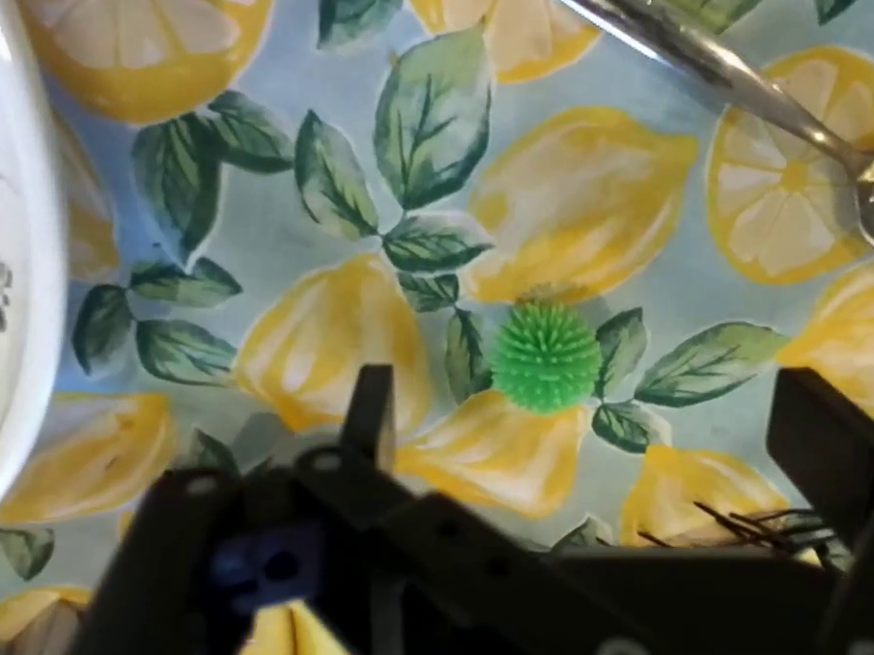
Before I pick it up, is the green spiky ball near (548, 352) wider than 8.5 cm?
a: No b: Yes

a

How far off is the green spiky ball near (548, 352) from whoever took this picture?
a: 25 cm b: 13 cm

a

